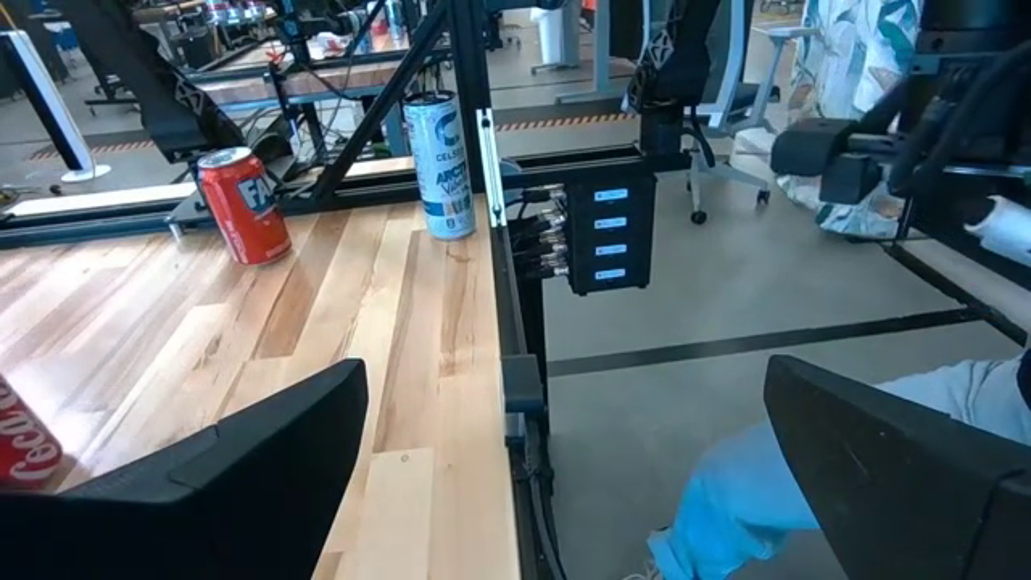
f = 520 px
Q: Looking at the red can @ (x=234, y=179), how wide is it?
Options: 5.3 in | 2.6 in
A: 2.6 in
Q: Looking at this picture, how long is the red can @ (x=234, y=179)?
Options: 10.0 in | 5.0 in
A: 5.0 in
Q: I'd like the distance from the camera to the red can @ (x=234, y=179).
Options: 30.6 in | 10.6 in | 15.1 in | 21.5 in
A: 21.5 in
